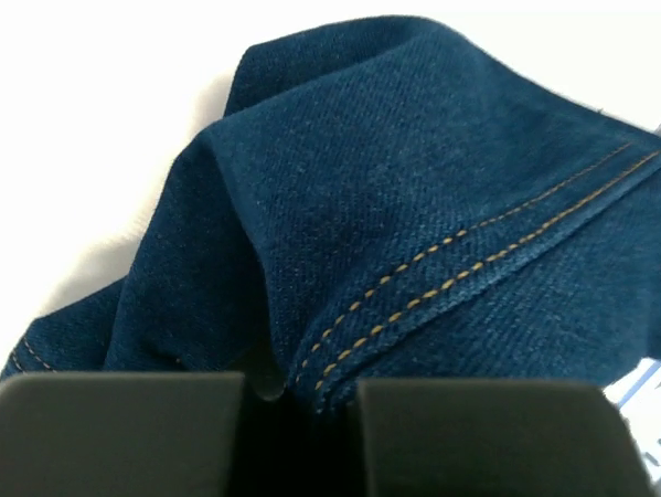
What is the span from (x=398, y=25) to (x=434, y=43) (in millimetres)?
16

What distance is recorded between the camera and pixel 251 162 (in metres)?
0.095

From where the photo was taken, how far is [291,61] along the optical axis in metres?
0.123

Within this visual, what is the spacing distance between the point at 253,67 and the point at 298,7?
0.045m

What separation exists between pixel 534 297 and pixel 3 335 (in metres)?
0.183

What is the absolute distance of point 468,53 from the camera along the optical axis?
0.110 meters

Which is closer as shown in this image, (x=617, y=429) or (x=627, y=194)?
(x=617, y=429)

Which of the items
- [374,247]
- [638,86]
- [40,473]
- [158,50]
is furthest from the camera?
[638,86]

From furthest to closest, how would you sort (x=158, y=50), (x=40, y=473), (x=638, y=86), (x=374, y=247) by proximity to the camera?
(x=638, y=86) > (x=158, y=50) > (x=374, y=247) > (x=40, y=473)

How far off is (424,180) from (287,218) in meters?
0.028

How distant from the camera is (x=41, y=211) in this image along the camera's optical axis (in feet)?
0.501

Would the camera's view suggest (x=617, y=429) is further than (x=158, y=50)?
No

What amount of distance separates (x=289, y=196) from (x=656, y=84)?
19.7cm

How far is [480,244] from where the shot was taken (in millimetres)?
77

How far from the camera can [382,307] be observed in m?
0.069

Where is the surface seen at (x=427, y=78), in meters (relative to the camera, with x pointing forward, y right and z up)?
(0.099, 0.022, 0.039)

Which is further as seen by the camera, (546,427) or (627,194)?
(627,194)

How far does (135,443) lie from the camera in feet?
0.103

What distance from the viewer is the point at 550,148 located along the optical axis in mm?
100

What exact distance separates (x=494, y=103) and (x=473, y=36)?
0.262 feet

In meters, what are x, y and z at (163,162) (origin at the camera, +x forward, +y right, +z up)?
(0.157, -0.061, 0.032)

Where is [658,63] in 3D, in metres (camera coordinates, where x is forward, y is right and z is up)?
(0.190, 0.145, 0.082)

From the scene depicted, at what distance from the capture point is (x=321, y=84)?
100 mm
